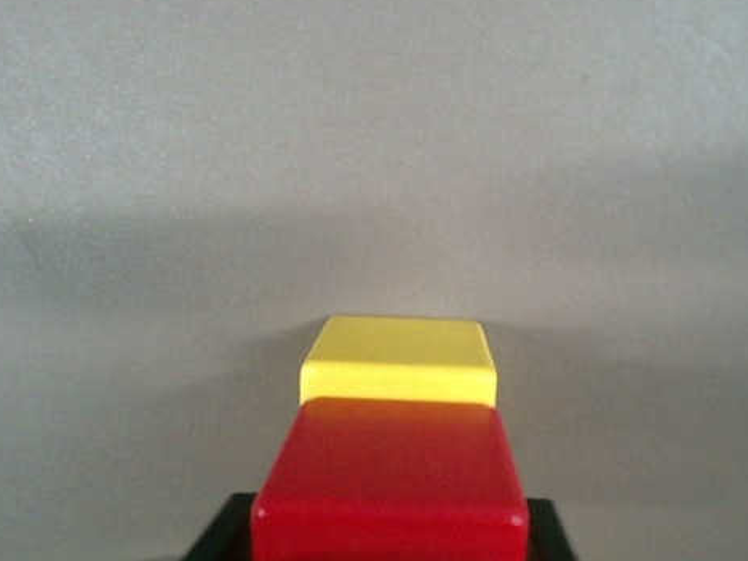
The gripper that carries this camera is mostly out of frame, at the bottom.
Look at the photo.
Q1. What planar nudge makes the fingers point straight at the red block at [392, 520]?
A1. Right by 0.003 metres / up by 0.027 metres.

